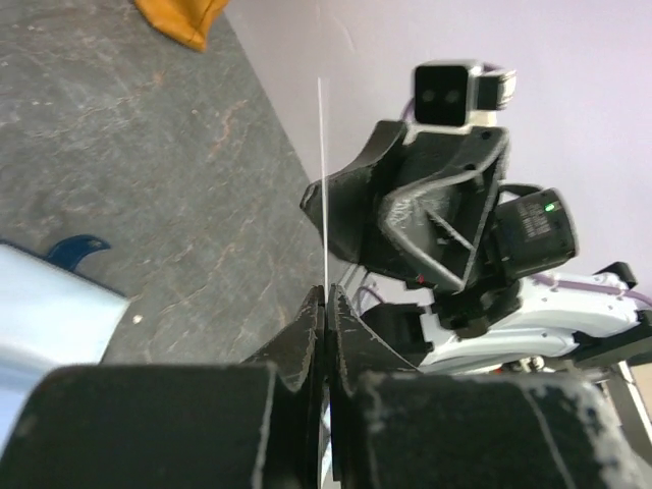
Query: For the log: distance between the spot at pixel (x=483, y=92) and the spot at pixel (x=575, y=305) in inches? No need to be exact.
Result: 10 inches
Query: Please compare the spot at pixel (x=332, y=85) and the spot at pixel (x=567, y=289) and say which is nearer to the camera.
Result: the spot at pixel (x=567, y=289)
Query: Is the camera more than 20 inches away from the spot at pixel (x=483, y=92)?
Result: no
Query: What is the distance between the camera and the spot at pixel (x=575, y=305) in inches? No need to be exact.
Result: 16 inches
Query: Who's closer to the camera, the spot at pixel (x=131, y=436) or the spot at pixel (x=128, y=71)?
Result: the spot at pixel (x=131, y=436)
